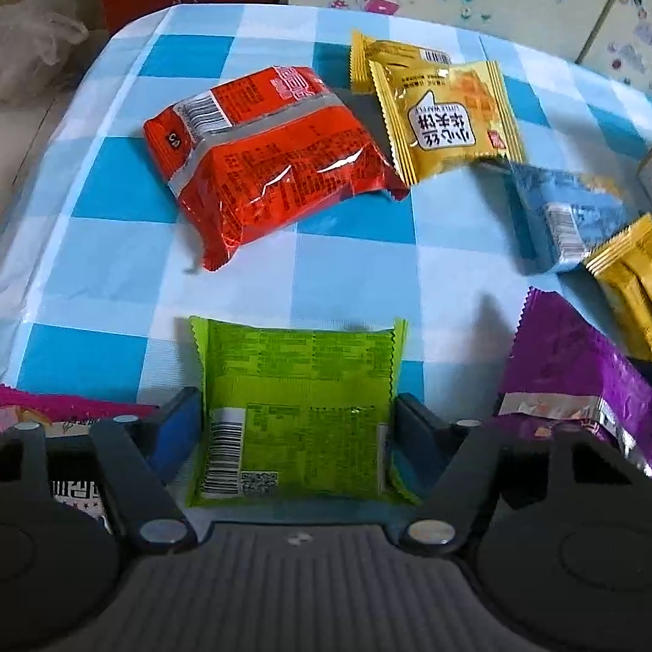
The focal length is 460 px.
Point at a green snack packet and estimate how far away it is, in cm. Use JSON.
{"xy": [297, 405], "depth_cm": 14.7}
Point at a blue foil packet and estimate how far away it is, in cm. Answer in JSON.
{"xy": [575, 212], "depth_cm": 20.3}
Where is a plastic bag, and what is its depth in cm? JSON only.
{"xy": [32, 38], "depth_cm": 50.4}
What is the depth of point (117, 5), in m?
0.43
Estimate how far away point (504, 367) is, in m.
0.18
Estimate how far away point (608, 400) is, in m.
0.13
